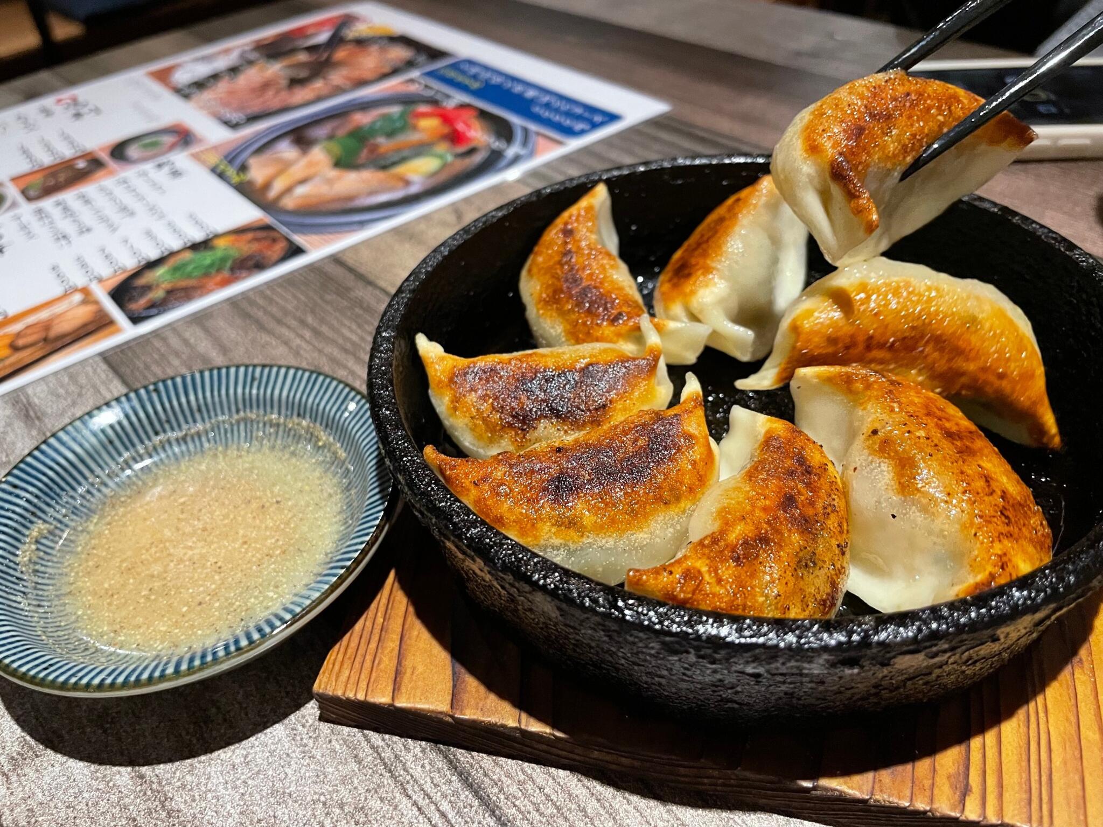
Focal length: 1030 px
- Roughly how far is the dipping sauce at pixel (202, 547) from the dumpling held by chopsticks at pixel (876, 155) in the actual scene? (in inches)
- roughly 7.6 inches
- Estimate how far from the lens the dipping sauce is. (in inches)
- roughly 10.2 inches
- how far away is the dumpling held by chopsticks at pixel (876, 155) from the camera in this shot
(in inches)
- roughly 10.0 inches
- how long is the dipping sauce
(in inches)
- roughly 2.9 inches
